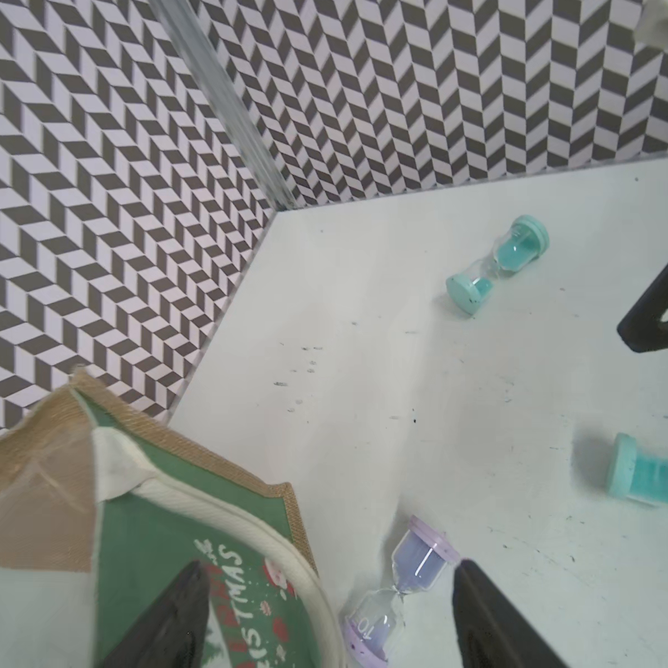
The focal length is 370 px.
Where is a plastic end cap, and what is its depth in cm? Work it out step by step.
Position in the image: (622, 471)
Opposite edges: (615, 497), (629, 435)
Span in pixels = √((629 - 615)² + (497 - 435)²) = 64 px
True span ≈ 4.1 cm
Distance from the camera = focal length × true span / span in pixels = 370 × 4.1 / 64 = 23.7 cm
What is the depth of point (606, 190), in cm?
40.2
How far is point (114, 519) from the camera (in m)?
0.155
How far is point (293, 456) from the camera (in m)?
0.399
